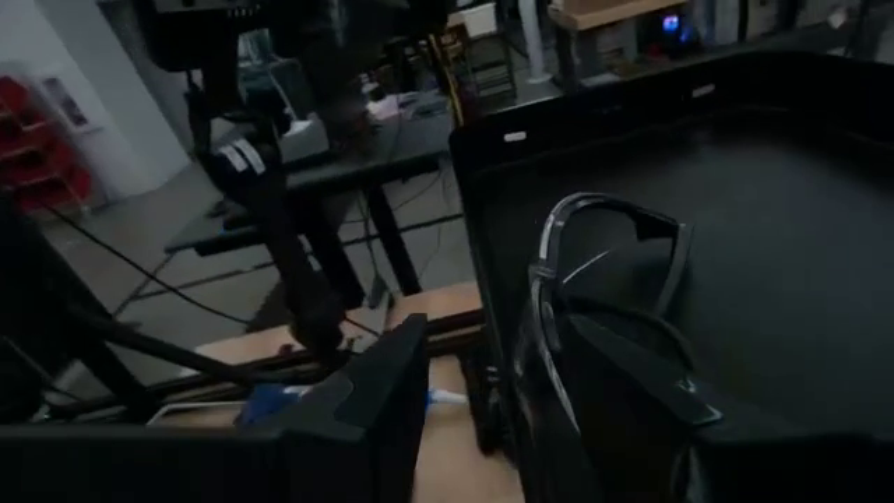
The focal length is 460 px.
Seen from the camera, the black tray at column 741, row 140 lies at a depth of 0.28 metres.
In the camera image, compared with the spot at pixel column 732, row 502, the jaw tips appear higher.
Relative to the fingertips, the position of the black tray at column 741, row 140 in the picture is higher.
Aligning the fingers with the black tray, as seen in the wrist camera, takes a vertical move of 0.02 metres up.
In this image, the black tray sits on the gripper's right.
